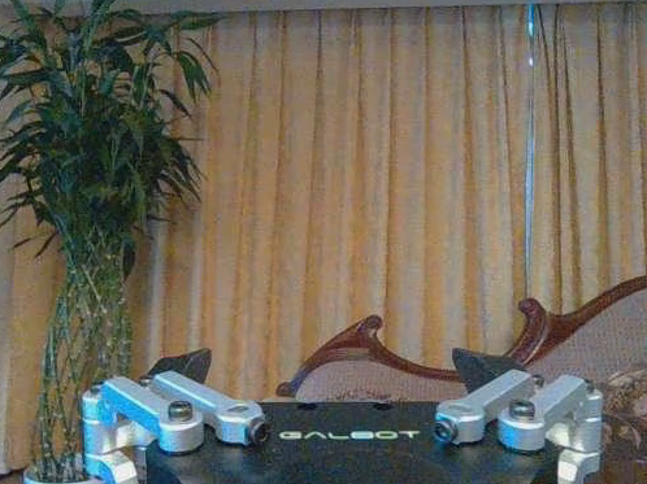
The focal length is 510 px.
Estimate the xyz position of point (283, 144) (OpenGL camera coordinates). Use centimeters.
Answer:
(-19.1, 47.3, -246.4)

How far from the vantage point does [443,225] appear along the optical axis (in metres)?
2.383

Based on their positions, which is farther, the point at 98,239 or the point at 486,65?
the point at 486,65

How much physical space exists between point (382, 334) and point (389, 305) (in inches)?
5.70

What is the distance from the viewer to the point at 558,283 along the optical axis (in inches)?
91.36

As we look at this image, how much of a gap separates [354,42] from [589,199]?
1328 mm

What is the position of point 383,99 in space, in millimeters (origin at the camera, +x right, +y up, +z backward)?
(290, 685, -2444)

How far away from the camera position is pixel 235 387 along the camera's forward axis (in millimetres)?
2392

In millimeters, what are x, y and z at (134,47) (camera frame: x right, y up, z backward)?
(-867, 897, -2301)

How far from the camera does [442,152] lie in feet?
7.892

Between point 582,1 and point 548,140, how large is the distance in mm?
659

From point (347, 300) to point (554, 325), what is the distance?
35.49 inches

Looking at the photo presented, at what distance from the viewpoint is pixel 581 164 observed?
93.34 inches

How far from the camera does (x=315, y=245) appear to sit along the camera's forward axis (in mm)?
2421

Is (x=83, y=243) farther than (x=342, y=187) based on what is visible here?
No

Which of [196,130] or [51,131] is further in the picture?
[196,130]

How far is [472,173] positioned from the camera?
7.828 ft

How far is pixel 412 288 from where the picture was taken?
237.6cm

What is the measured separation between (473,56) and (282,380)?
178.4 centimetres

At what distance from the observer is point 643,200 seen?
2.346 m

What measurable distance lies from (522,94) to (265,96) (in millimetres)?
1220
